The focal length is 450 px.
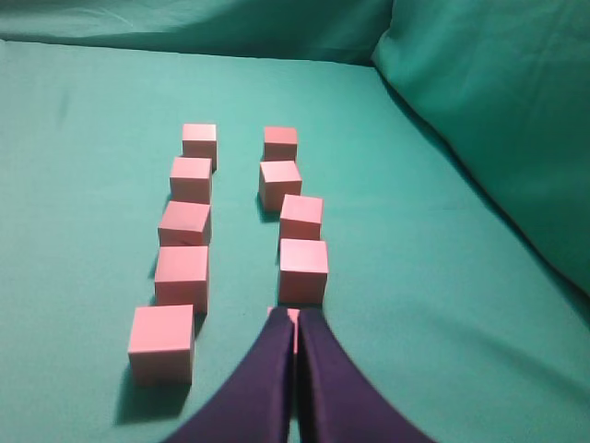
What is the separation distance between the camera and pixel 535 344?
0.284m

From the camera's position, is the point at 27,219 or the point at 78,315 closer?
the point at 78,315

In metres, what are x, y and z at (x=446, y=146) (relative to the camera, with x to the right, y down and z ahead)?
(0.161, -0.063, 0.487)

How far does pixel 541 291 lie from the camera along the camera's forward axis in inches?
12.77

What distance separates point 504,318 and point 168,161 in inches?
11.62

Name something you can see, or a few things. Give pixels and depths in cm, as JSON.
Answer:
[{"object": "cubes", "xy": [302, 269], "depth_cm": 27.7}, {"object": "counter", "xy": [74, 185], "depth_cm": 36.1}, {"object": "cube", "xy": [292, 317], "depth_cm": 11.1}]

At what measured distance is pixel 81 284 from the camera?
280mm

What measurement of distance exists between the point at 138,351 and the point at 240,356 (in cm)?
5.6

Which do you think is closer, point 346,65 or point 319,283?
point 319,283

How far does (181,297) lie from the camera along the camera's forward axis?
0.266 meters

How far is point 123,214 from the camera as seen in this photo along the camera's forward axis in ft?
1.106

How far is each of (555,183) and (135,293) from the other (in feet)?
1.008

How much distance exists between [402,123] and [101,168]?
32.5 cm

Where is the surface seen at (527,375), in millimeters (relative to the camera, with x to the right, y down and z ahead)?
(134, 99, 265)

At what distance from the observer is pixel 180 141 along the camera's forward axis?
43.5 cm

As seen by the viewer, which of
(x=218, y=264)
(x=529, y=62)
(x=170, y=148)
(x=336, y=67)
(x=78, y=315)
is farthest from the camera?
(x=336, y=67)

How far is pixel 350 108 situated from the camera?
541mm

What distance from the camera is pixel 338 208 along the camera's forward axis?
372 mm
